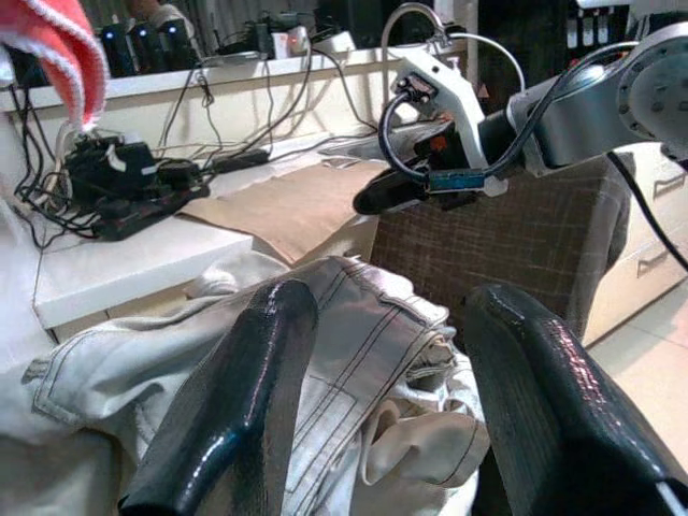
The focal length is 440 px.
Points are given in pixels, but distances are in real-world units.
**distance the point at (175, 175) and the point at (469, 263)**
536 mm.

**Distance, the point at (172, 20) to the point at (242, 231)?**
577 mm.

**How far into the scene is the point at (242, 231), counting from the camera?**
634 mm.

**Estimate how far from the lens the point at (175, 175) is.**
783 mm.

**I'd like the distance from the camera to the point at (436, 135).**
322 mm.

